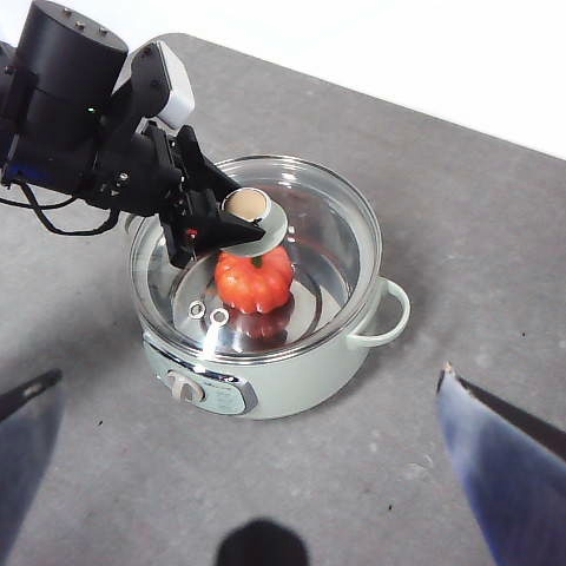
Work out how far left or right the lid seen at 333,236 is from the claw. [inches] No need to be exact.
Right 3 in.
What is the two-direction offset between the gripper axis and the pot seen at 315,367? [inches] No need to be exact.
Right 2 in and down 6 in.
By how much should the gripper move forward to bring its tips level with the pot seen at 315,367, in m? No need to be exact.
0.29 m.
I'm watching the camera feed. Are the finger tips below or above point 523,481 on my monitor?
Above.
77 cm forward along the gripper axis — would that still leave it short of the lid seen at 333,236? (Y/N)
N.
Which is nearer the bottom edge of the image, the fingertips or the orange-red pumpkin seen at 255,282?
The fingertips.
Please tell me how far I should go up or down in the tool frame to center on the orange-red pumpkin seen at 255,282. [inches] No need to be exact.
Down 5 in.
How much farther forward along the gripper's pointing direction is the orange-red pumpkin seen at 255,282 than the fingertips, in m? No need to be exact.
0.37 m.
